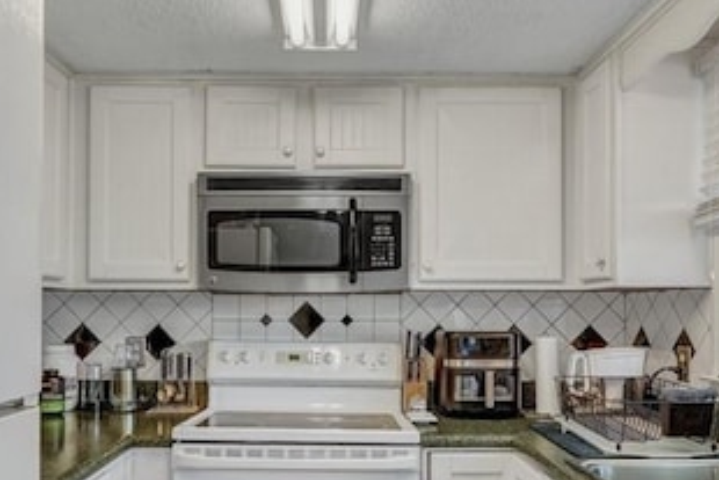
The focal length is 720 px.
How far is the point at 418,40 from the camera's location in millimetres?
2412

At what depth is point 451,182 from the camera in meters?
2.75

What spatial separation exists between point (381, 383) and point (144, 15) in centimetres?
155

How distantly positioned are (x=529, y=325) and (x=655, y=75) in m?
1.06

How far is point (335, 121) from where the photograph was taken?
275 centimetres

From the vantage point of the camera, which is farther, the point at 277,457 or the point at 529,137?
the point at 529,137

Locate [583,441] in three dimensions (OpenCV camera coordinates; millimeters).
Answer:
(655, 595, 2072)

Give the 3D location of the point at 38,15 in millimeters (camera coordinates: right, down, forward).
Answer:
(-439, -303, 1001)

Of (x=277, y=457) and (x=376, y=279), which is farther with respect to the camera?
(x=376, y=279)

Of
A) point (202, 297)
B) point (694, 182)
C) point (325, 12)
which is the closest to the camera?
point (325, 12)

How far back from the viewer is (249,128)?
2747mm

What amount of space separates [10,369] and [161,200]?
1927mm

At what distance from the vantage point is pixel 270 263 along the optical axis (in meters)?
2.66

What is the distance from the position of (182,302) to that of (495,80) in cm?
152

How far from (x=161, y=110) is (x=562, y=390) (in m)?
1.77

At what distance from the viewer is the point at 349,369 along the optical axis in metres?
2.81

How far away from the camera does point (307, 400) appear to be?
2779mm

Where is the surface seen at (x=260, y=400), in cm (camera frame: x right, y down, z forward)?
(-39, 64, 278)

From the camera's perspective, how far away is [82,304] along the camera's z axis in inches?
116

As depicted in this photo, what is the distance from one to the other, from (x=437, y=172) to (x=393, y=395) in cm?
88

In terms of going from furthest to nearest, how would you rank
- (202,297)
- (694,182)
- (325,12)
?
1. (202,297)
2. (694,182)
3. (325,12)

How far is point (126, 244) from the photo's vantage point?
2715 mm
